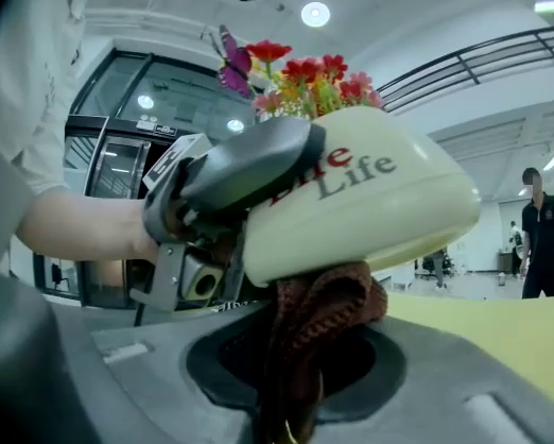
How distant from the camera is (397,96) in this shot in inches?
67.52

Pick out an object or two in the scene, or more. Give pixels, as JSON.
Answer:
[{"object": "hall", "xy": [542, 233]}, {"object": "dark red knitted cloth", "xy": [318, 312]}, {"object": "pot", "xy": [366, 197]}]

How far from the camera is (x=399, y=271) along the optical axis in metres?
3.447

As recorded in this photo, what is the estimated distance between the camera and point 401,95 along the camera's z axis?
5.423 ft

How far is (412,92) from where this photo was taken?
150.1cm
